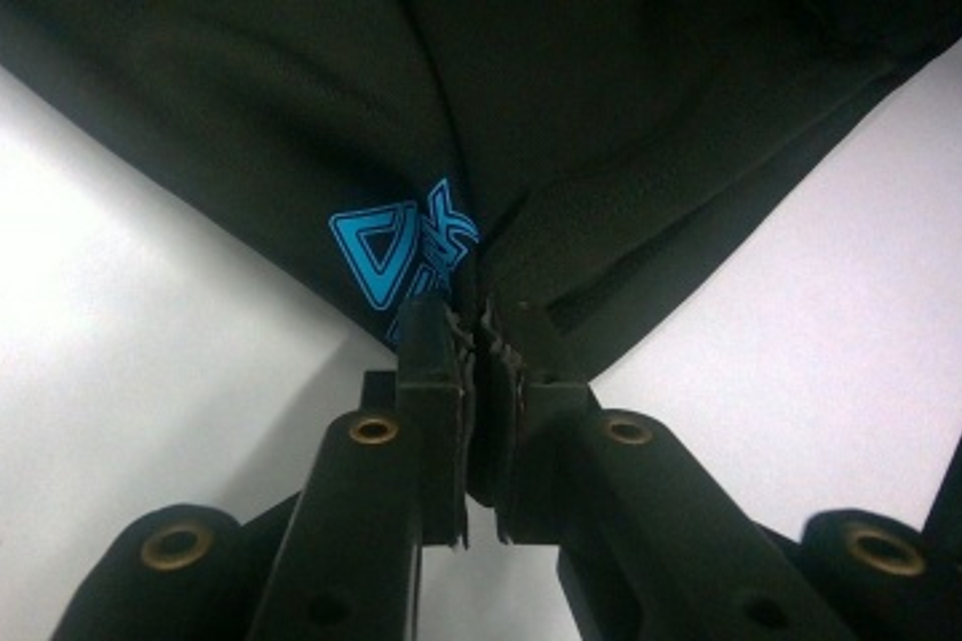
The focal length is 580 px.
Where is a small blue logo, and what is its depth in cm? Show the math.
Position in the image: (396, 241)
Opposite edges: (352, 266), (474, 226)
Apparent span = √((474 − 352)² + (266 − 226)²) = 128 px
Real span ≈ 2.4 cm
Distance = focal length × real span ÷ apparent span = 580 × 2.4 ÷ 128 = 10.9 cm
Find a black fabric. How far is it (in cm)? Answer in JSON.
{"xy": [621, 124], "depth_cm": 13.8}
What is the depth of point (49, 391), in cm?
11.3
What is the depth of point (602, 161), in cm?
13.0
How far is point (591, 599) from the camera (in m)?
0.069
